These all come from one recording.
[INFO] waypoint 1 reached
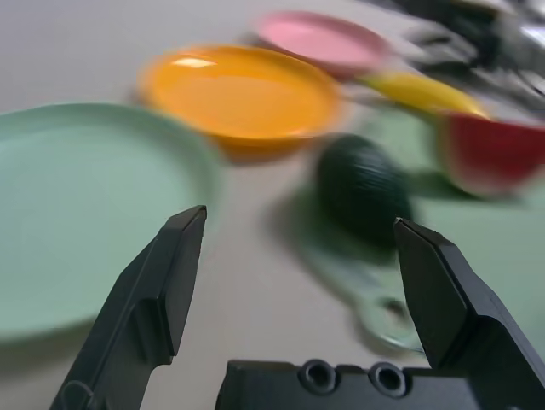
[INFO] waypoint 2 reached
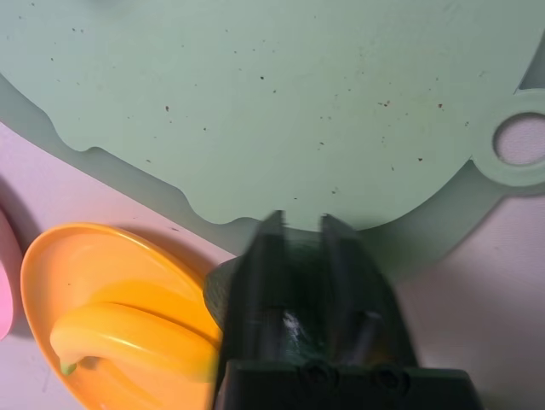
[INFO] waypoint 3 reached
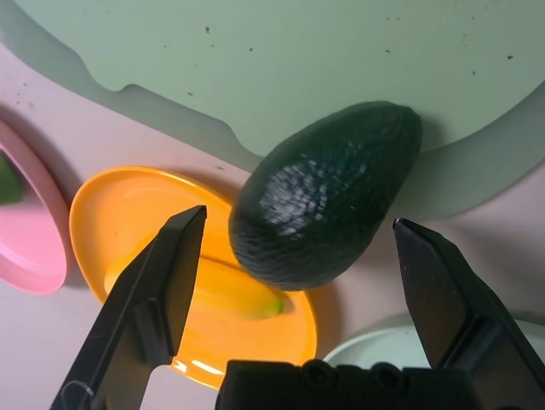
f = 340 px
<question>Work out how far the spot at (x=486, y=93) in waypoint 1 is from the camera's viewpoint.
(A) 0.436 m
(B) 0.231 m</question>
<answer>(A)</answer>
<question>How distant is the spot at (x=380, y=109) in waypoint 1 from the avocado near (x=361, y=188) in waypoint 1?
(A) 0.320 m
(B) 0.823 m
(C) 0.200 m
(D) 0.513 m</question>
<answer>(C)</answer>
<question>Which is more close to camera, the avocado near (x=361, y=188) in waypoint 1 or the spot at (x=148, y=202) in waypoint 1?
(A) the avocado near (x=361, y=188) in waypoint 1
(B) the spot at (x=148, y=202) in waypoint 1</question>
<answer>(A)</answer>
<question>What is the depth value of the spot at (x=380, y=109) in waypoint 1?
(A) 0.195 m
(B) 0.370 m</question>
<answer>(B)</answer>
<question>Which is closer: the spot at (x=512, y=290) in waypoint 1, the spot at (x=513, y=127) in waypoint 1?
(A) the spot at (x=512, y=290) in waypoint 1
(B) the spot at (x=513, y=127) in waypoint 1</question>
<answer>(A)</answer>
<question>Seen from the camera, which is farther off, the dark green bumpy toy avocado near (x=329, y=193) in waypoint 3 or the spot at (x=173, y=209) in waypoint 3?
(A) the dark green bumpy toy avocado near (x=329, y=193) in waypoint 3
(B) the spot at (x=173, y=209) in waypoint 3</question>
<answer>(B)</answer>
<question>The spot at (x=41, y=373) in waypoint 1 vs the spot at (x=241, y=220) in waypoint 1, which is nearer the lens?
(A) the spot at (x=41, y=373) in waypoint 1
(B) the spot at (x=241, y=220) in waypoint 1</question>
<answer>(A)</answer>
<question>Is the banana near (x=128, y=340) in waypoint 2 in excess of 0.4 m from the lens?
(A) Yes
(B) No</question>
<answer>(B)</answer>
